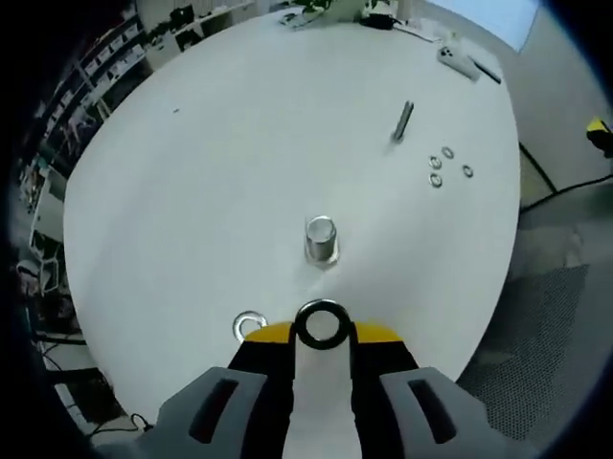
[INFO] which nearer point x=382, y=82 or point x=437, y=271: Point x=437, y=271.
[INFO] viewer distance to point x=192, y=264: 7.3 inches.
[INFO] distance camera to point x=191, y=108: 10.6 inches.
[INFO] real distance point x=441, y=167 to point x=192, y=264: 12.3 inches.
